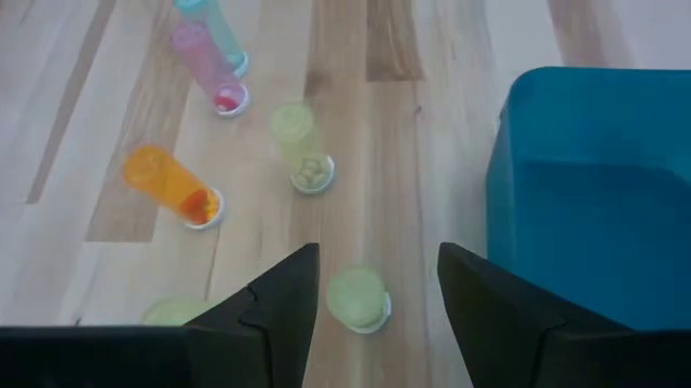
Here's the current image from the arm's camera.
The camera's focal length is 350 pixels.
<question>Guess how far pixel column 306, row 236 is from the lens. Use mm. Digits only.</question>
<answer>206</answer>
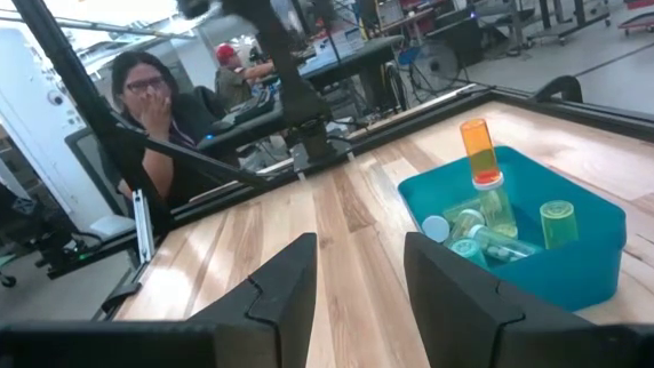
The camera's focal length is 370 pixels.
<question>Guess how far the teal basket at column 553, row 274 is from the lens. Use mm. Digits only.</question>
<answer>252</answer>
